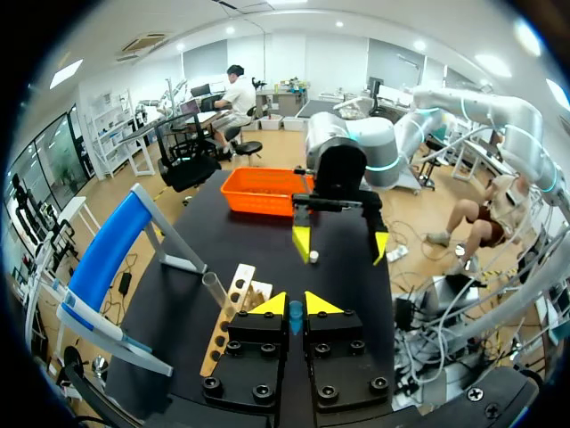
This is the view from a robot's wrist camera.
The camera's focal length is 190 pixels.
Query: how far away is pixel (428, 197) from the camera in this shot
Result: 6.7 ft.
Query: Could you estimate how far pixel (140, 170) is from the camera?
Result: 8.1 ft.
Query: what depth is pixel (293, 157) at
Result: 8.4 ft.
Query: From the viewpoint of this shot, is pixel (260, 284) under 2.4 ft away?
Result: Yes.
